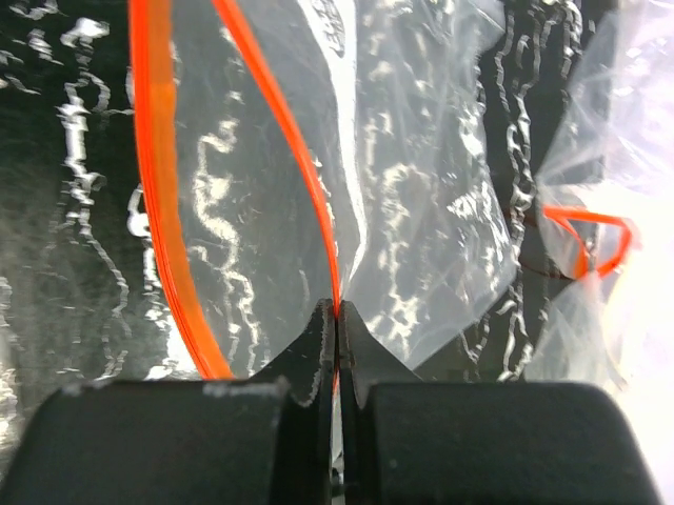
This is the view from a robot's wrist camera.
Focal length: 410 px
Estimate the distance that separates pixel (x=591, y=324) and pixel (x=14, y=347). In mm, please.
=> Roughly 420 millimeters.
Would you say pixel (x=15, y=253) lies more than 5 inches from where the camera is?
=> Yes.
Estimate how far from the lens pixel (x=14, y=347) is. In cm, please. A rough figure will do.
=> Roughly 24 centimeters.
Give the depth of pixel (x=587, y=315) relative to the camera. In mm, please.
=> Roughly 357 millimeters.
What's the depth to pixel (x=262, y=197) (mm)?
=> Roughly 284 millimeters.
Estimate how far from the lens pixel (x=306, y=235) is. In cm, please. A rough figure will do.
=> Roughly 30 centimeters.
